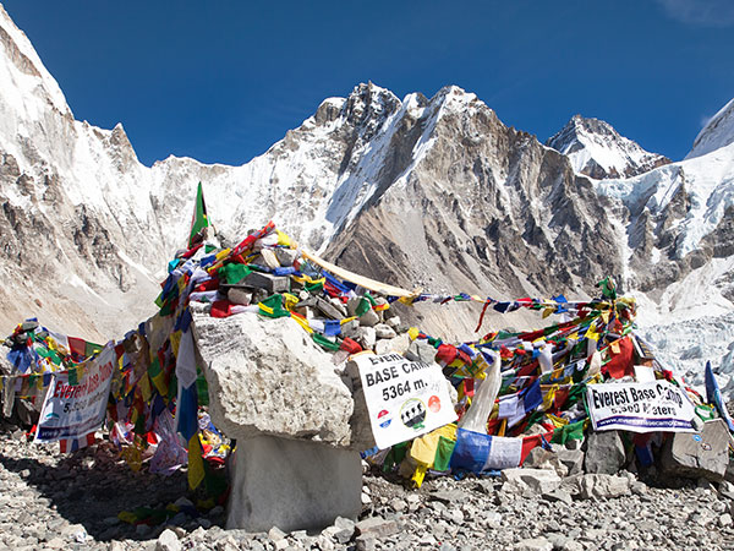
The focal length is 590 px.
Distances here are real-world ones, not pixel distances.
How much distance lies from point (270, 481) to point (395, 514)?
54.4 inches

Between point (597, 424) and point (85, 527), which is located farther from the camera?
point (597, 424)

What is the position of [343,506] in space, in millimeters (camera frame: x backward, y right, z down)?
(-5996, -242, 2335)

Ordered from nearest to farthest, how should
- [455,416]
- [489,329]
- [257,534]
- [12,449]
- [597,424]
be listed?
[257,534] < [455,416] < [597,424] < [12,449] < [489,329]

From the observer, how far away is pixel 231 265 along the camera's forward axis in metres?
6.45

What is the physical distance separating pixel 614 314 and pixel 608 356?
2.96 ft

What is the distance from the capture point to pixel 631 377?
368 inches

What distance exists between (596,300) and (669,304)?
256ft

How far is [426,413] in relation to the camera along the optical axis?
20.8ft

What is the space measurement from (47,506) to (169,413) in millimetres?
1784

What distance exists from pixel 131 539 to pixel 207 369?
198cm

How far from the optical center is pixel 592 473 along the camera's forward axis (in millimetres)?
7812

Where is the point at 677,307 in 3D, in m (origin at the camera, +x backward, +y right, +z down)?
(-78.25, 40.97, 4.28)

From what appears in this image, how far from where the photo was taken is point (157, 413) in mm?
8359

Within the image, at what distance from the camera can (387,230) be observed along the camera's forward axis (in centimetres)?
7306

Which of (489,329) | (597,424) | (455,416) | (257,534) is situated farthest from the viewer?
(489,329)

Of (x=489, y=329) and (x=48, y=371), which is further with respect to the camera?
(x=489, y=329)

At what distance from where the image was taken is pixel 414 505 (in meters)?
6.47

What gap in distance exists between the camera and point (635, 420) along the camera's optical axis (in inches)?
320

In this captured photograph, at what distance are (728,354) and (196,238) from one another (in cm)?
1869

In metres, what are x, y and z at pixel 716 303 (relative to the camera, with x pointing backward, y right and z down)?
(-75.81, 44.71, 3.52)

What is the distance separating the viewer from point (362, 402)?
5.86 meters

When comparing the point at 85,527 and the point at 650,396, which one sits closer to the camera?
the point at 85,527
